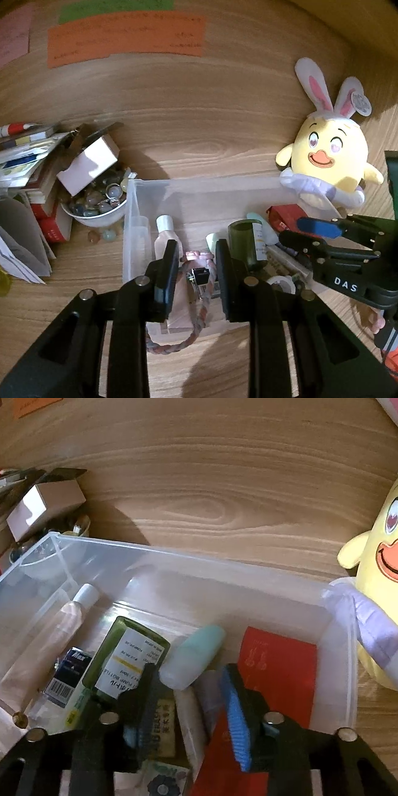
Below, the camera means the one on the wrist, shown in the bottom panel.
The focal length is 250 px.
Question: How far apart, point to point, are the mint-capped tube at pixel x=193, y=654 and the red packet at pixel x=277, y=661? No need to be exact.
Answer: 6 cm

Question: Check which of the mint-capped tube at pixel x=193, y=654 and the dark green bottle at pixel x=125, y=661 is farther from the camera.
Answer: the mint-capped tube

